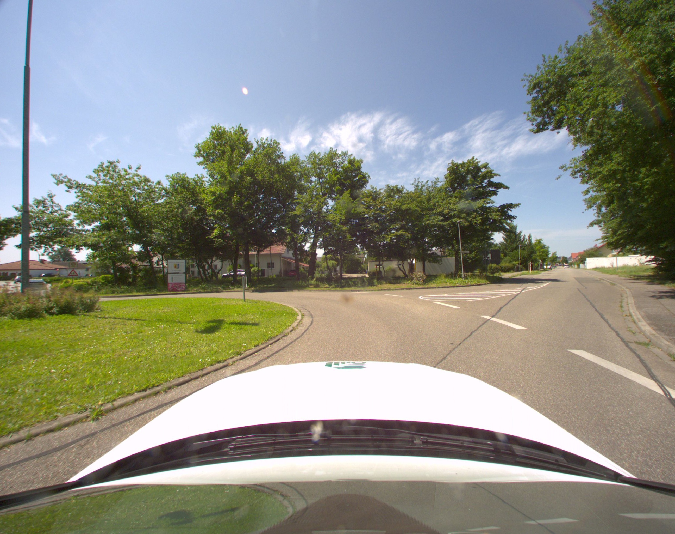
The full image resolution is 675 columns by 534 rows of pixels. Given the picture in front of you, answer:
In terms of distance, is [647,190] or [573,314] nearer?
[573,314]

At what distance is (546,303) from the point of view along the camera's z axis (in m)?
9.54

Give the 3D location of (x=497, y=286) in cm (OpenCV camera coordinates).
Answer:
(1084, 145, 1763)

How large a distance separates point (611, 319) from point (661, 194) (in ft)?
40.0

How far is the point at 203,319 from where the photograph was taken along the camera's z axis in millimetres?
6783

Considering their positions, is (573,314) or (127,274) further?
(127,274)

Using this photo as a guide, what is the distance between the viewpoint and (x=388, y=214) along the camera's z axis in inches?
864

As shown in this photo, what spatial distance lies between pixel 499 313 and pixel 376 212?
14.2m

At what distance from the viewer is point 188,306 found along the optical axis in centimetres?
858

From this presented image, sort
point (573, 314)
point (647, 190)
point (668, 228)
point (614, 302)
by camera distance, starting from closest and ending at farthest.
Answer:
point (573, 314) → point (614, 302) → point (647, 190) → point (668, 228)

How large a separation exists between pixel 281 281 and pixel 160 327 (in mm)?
21058

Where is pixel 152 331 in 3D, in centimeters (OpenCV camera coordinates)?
(-414, 143, 553)

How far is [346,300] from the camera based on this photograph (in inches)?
457

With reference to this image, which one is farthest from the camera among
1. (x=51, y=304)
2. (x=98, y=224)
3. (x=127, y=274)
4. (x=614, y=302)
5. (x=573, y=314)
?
(x=98, y=224)

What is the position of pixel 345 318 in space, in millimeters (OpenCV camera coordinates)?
(98, 1540, 7483)

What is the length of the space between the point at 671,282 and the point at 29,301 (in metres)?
28.2

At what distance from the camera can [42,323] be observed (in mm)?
5682

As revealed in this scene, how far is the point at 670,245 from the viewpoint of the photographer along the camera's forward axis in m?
13.1

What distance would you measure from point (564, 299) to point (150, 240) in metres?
27.7

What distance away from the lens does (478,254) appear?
38990 mm

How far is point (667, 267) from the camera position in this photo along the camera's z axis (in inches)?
664

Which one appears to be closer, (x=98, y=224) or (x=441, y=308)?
(x=441, y=308)

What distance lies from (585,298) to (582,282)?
11527mm
